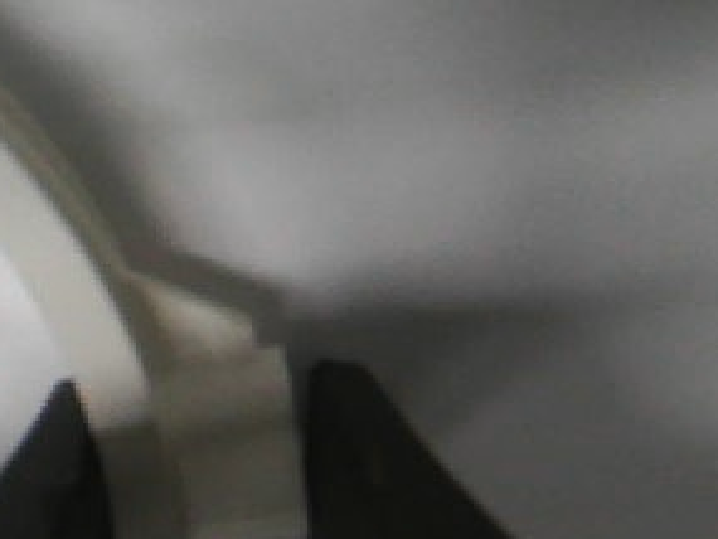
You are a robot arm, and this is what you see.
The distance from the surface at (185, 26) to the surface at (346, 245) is 0.027 metres.
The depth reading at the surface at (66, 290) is 0.105 metres.
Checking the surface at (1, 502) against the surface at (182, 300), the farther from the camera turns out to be the surface at (182, 300).
